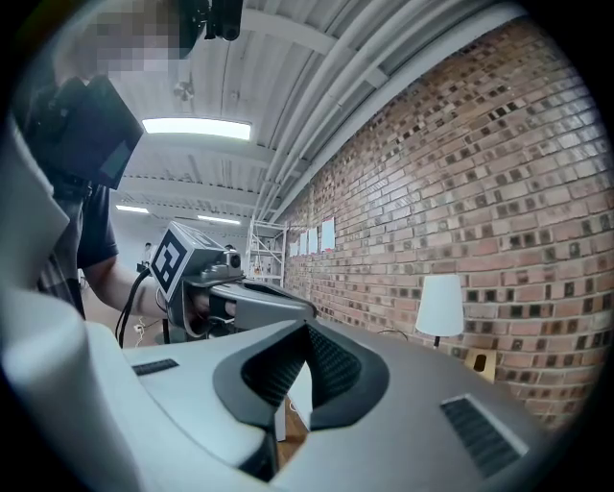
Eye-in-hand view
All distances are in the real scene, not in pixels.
Distance from point (295, 248) to point (187, 182)?
3.1m
Distance from point (289, 204) to point (205, 307)?
2.7m
Distance from point (352, 261) to point (212, 147)?
2.3m
Depth-wise, point (205, 307) or point (235, 236): which comes first?
point (205, 307)
Distance of point (295, 248) from the lens?
2.1m
